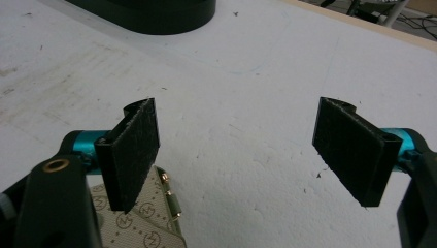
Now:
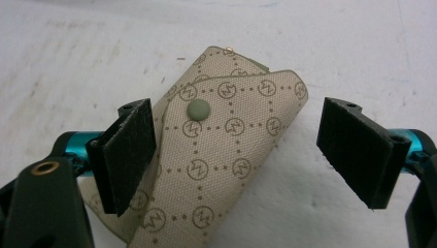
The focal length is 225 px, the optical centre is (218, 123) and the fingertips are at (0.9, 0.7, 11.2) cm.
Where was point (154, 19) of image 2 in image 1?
[159, 59]
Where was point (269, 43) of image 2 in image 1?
[223, 96]
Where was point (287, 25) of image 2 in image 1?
[241, 88]
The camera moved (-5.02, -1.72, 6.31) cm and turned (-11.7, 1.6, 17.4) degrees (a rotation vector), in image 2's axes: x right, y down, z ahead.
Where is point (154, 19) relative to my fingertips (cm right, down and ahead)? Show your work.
Same point in image 1: (159, 59)
Lens distortion: small
With the camera's turn undone = (159, 59) rotated by (11.7, -1.6, -17.4) degrees = (122, 30)
Parallax in x = 122 - 154 = -32 px
Pixels from centre = 122 - 218 = -96 px
Depth = (focal length * move right - pixels from centre * move ahead) / parallax = (225 * (-5.02) - (-96) * 6.31) / (-32) = (-1129.5 - (-605.76)) / (-32) = -523.74 / (-32) = 16.4 cm
Right of the camera = (x - centre x) * depth / focal length = (154 - 218) * 16.4 / 225 = -4.7 cm
Down from the camera = (y - centre y) * depth / focal length = (19 - 123) * 16.4 / 225 = -7.6 cm
Offset = (right, down, depth) - fingertips = (-4.7, -7.6, 16.4) - (0.9, 0.7, 11.2) = (-5.6, -8.3, 5.2) cm
Would closing now pinch that exact spot? no
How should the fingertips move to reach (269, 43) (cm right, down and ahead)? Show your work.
Same point in image 1: (223, 96)
Lens distortion: small
With the camera's turn undone = (223, 96) rotated by (11.7, -1.6, -17.4) degrees = (201, 49)
Parallax in x = 201 - 269 = -68 px
Pixels from centre = 201 - 218 = -17 px
Depth = (focal length * move right - pixels from centre * move ahead) / parallax = (225 * (-5.02) - (-17) * 6.31) / (-68) = (-1129.5 - (-107.27)) / (-68) = -1022.23 / (-68) = 15.0 cm
Right of the camera = (x - centre x) * depth / focal length = (269 - 218) * 15.0 / 225 = 3.4 cm
Down from the camera = (y - centre y) * depth / focal length = (43 - 123) * 15.0 / 225 = -5.3 cm
Offset = (right, down, depth) - fingertips = (3.4, -5.3, 15.0) - (0.9, 0.7, 11.2) = (2.5, -6.0, 3.8) cm
Would closing now pinch that exact spot? no
